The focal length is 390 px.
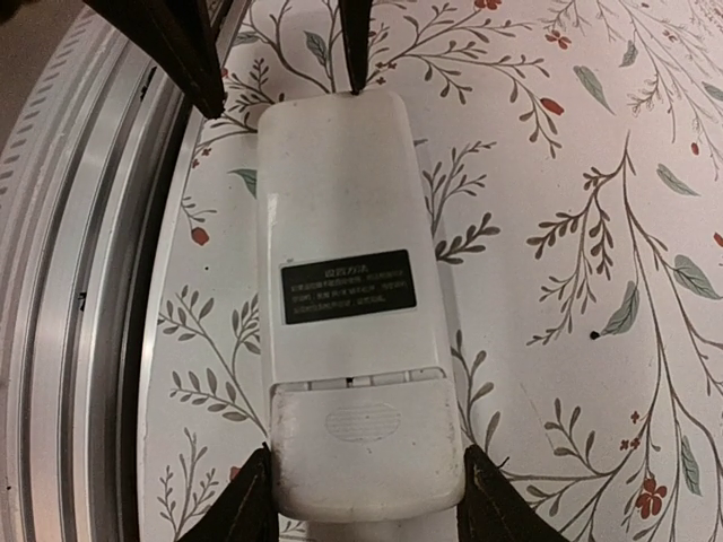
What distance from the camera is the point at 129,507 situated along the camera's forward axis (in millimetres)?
116

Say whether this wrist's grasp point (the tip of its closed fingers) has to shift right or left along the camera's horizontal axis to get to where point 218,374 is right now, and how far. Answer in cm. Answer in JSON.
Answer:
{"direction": "left", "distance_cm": 5.0}

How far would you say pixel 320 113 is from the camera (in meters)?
0.125

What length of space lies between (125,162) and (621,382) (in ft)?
0.727

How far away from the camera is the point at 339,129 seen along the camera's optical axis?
12.3cm

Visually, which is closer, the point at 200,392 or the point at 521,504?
the point at 521,504

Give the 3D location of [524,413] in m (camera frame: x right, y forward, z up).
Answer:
(0.052, 0.110, -0.046)

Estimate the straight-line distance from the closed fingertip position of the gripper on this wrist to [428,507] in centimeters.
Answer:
2.0

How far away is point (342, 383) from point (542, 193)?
0.326 feet

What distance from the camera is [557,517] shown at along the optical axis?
9.8 cm

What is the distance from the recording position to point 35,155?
157mm

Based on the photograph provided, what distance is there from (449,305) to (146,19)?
13.0 cm

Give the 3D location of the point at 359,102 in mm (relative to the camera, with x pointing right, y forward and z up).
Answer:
(-1, 127, 58)

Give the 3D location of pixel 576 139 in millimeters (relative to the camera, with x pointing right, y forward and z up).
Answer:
(90, 140, 54)

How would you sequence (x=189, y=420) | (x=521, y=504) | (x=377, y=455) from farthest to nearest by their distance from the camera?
(x=189, y=420), (x=377, y=455), (x=521, y=504)

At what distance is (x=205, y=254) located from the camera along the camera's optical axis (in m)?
0.133

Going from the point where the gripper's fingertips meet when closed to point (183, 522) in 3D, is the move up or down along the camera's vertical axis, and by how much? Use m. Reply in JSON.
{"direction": "down", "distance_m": 0.036}

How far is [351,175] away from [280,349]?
56 millimetres

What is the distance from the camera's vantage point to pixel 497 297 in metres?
0.122

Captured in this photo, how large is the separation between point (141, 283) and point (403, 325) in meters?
0.111

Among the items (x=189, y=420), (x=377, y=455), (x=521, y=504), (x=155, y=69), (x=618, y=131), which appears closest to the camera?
(x=521, y=504)

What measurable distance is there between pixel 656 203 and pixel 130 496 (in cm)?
24.9

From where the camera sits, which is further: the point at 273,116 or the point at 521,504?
the point at 273,116

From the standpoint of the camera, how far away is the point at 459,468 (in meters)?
0.086

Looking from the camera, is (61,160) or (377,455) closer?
(377,455)

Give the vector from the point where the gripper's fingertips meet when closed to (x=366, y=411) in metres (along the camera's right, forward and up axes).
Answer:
(0.000, 0.000, 0.016)

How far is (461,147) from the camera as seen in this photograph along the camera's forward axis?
140 millimetres
